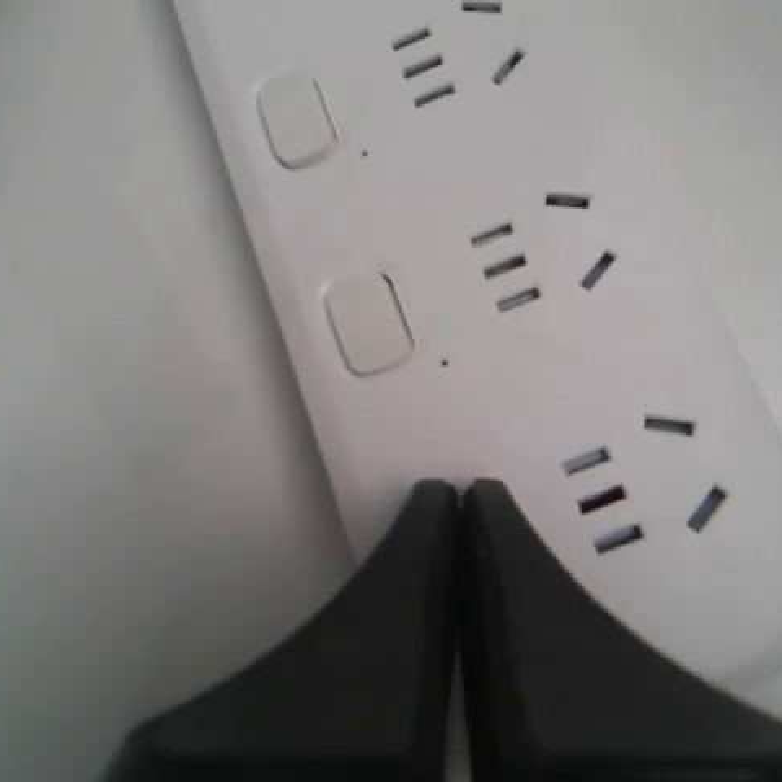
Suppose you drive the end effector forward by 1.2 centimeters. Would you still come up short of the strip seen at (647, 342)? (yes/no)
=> yes
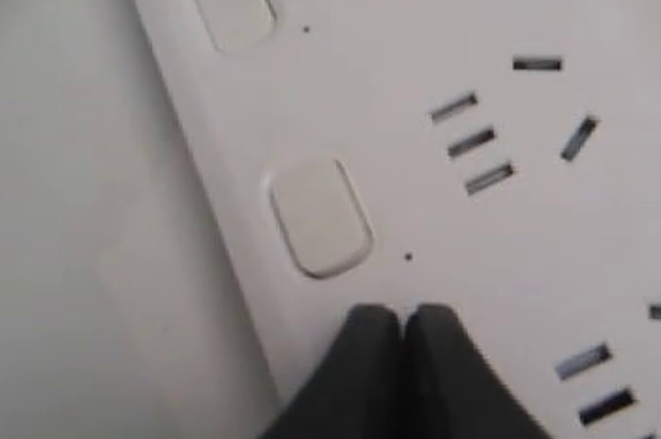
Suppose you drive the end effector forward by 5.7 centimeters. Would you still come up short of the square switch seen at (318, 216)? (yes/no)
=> no
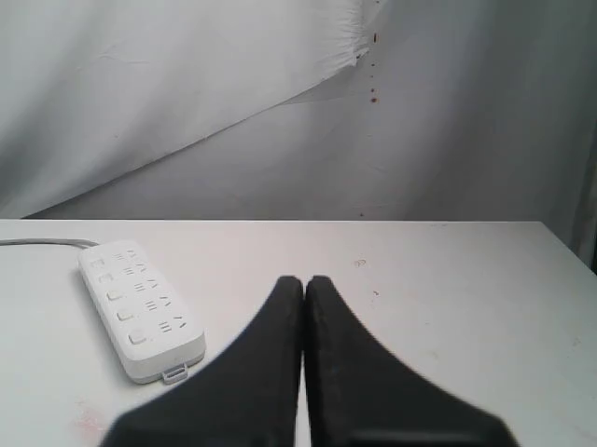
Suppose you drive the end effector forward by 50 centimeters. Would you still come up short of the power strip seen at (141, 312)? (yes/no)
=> no
